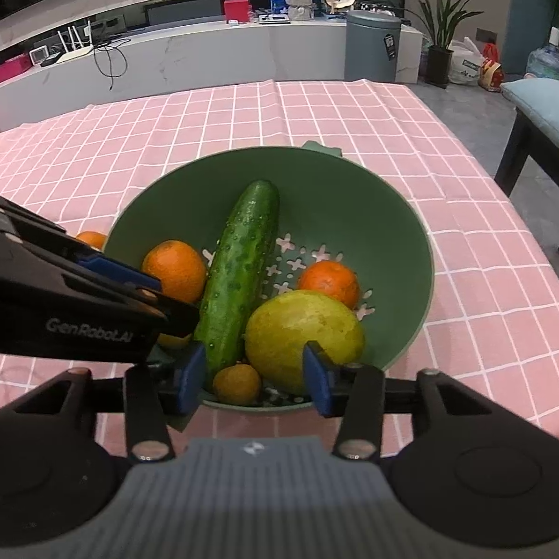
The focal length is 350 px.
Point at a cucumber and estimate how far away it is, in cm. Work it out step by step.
Position in the image: (241, 274)
Edge pixels: (207, 275), (263, 290)
Apparent size = sqrt((263 - 207)^2 + (290 - 275)^2) = 58 px
True size ≈ 3.7 cm
Distance = focal length * true size / apparent size = 350 * 3.7 / 58 = 22.3 cm
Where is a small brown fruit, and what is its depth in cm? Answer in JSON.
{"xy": [237, 384], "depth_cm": 18.2}
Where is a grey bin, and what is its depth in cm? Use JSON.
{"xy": [372, 47], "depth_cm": 114.7}
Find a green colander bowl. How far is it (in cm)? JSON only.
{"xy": [377, 203], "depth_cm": 22.5}
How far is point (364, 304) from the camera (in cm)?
22.9
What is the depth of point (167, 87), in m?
1.460
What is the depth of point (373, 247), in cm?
23.3
